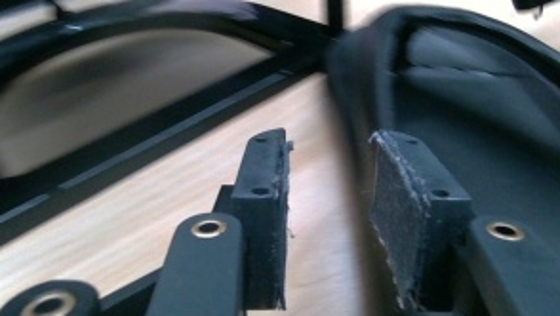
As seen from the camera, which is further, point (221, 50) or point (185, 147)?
point (221, 50)

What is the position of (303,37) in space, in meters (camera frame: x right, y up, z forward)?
(0.017, 0.087, 0.294)

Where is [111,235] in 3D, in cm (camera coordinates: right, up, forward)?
(-7.5, -3.4, 18.8)

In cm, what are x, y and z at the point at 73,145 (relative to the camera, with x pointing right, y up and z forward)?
(-12.1, 0.7, 24.5)

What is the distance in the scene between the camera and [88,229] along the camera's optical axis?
192 millimetres

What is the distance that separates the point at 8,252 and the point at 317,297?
139 mm

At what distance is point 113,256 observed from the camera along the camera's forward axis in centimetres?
17.9

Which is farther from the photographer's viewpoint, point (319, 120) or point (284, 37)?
point (284, 37)

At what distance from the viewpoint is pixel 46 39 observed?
0.34m

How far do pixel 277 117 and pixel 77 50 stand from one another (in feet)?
0.70

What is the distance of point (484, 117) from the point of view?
200 millimetres

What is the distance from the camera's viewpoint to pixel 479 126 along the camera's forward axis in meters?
0.20

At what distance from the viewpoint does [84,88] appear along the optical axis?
0.30m

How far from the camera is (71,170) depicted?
20.9 cm

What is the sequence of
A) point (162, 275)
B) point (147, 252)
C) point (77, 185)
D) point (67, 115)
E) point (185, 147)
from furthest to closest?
point (67, 115) → point (185, 147) → point (77, 185) → point (147, 252) → point (162, 275)

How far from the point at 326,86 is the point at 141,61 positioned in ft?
0.50

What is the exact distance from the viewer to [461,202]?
7.3 centimetres

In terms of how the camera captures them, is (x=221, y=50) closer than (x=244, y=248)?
No

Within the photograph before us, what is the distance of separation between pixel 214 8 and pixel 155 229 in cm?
23.4

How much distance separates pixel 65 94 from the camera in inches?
11.60

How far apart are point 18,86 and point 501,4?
392mm

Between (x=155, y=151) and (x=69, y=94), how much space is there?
11.7cm

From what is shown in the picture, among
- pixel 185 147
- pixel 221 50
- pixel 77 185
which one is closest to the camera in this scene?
pixel 77 185
